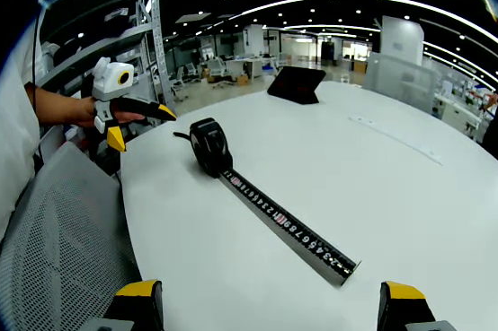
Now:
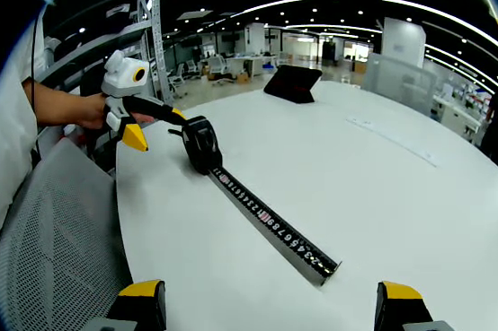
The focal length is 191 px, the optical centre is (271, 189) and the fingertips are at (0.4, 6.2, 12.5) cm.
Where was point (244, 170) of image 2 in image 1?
[255, 172]
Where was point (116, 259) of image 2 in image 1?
[124, 264]
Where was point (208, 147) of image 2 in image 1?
[218, 149]
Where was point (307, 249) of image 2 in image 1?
[326, 251]
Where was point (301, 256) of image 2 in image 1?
[320, 258]
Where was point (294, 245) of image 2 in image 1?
[312, 247]
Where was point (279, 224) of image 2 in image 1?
[296, 226]
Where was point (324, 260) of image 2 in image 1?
[343, 260]
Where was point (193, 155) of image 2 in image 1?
[202, 158]
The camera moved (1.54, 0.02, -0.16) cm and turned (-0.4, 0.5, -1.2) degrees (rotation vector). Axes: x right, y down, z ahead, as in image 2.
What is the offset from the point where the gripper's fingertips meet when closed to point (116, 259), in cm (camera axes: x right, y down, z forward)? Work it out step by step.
Same point in image 1: (124, 264)
Lens distortion: too large to triangulate
Depth ~ 19.1 cm
Right of the camera ~ -22.1 cm
Down from the camera ~ 10.0 cm
From the fingertips = (right, down, depth) - fingertips = (-22.1, 10.0, 19.1) - (0.4, 6.2, 12.5) = (-22.5, 3.8, 6.6) cm
Between the fingers? no
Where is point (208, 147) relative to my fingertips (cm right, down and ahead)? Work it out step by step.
Same point in image 1: (218, 149)
Lens distortion: small
Corrected for the turn = (218, 149) rotated by (0.4, -0.5, 1.2) degrees = (217, 146)
Disparity in x = 217 - 208 = 9 px, too small to triangulate
Depth ~ 27.6 cm
Right of the camera ~ -9.7 cm
Down from the camera ~ -6.5 cm
From the fingertips = (right, down, depth) - fingertips = (-9.7, -6.5, 27.6) - (0.4, 6.2, 12.5) = (-10.1, -12.7, 15.1) cm
Between the fingers? no
